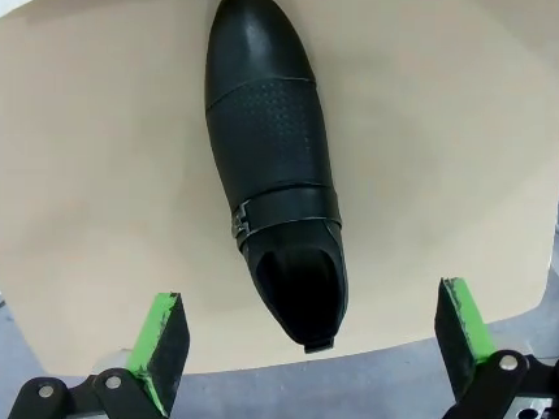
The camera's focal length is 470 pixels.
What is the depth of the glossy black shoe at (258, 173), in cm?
33.2
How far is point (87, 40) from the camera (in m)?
0.351
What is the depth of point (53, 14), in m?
0.345
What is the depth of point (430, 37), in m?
0.332
